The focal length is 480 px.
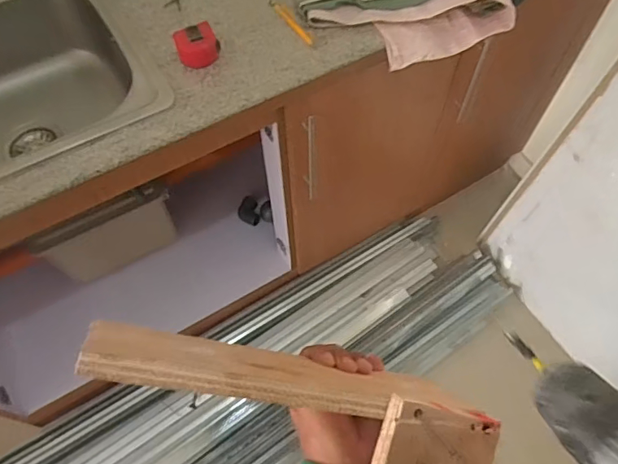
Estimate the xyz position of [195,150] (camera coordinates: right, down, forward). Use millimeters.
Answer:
(-186, -134, 787)

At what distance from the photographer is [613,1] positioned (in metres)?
1.115

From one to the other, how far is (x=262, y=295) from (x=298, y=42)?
2.476 feet

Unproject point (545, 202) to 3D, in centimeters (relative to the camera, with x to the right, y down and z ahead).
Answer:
(60.6, -7.6, 123.2)

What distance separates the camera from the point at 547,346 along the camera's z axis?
141.3cm

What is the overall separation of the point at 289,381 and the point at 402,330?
3.429 ft

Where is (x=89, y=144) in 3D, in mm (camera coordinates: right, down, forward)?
(-300, -119, 656)

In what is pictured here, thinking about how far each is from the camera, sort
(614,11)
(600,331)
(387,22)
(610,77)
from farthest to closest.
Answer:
(600,331)
(614,11)
(610,77)
(387,22)

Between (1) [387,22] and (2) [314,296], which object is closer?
(1) [387,22]

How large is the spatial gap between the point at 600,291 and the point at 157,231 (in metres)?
1.167

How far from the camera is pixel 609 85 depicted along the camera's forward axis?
3.275ft

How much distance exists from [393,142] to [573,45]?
550 mm

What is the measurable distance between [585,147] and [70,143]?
105.6cm

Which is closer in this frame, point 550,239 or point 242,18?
point 242,18

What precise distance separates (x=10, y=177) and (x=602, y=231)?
1.216 meters

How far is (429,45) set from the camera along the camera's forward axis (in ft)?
2.537

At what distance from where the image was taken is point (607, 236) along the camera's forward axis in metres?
1.149

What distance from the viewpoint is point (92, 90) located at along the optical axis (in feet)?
2.952

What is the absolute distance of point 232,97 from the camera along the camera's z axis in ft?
2.298

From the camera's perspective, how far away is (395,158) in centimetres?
120.6

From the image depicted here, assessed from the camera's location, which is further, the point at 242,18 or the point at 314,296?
the point at 314,296

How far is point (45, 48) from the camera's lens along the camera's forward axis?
40.51 inches

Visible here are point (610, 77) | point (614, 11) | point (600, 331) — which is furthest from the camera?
point (600, 331)
